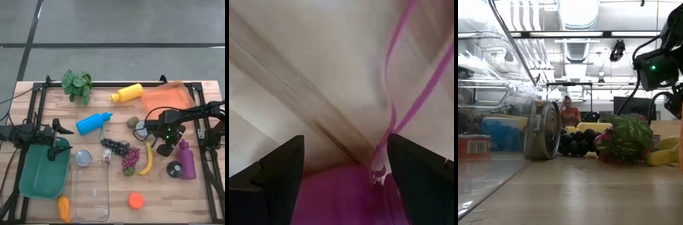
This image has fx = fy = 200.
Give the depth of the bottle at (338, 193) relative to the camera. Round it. 12 cm
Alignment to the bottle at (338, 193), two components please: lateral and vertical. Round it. left by 1 cm / down by 4 cm
